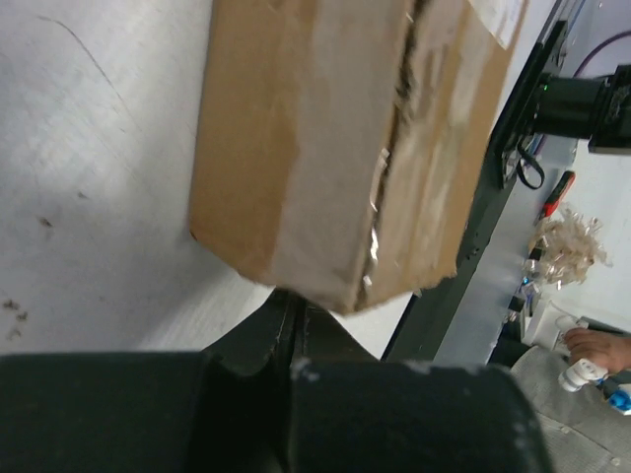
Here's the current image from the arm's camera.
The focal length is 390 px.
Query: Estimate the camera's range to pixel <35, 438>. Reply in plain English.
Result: I'd say 2.9 centimetres.
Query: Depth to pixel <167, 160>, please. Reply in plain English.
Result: I'd say 12.3 centimetres.
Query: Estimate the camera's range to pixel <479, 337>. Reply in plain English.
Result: Depth: 63.3 centimetres.
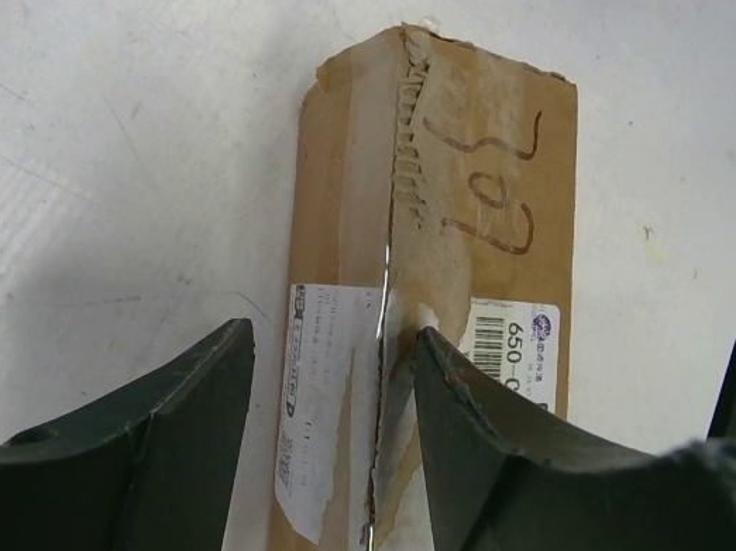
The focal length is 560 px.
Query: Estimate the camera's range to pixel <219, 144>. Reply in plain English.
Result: I'd say 19.8 centimetres.
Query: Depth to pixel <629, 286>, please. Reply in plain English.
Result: I'd say 30.4 centimetres.
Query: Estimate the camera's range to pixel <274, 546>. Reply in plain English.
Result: Depth: 18.9 centimetres.
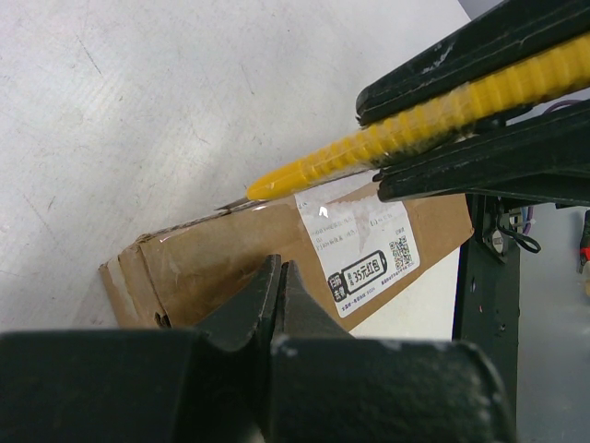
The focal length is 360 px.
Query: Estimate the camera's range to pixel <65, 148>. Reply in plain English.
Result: I'd say 17.6 centimetres.
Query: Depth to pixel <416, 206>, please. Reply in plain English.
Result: I'd say 22.2 centimetres.
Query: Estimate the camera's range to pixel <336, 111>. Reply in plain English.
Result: Depth: 31.1 centimetres.
